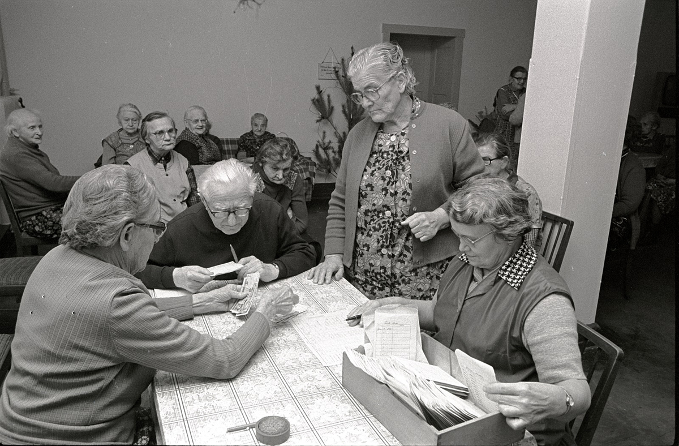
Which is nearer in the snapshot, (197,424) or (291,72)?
(197,424)

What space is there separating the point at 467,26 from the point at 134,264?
9.10 meters

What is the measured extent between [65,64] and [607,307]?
7.26 meters

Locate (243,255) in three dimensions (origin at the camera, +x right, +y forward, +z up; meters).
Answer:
(-0.50, 2.80, -0.17)

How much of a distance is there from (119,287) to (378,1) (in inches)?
328

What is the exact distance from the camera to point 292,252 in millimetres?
2947

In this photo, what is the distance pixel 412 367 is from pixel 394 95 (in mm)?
1389

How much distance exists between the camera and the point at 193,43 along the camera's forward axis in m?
7.86

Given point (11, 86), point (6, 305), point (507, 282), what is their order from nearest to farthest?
point (507, 282) < point (6, 305) < point (11, 86)

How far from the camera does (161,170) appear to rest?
15.6 feet

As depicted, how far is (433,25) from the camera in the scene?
941 centimetres

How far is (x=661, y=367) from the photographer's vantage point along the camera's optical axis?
3930mm

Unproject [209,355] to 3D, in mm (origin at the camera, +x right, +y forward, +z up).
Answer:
(-421, 1748, -429)

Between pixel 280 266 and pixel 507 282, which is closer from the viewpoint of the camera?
pixel 507 282

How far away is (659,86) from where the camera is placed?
33.8ft

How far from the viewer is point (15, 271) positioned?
11.1ft

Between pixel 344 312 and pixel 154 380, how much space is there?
88cm

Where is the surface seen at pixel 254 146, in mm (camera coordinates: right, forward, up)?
(-1205, 7676, 1084)

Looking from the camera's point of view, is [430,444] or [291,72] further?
[291,72]

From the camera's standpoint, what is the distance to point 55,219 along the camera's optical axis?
4.92 meters

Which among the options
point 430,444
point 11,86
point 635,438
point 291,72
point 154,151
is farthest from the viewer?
point 291,72

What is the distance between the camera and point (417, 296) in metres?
2.72

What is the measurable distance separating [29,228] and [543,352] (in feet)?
15.4
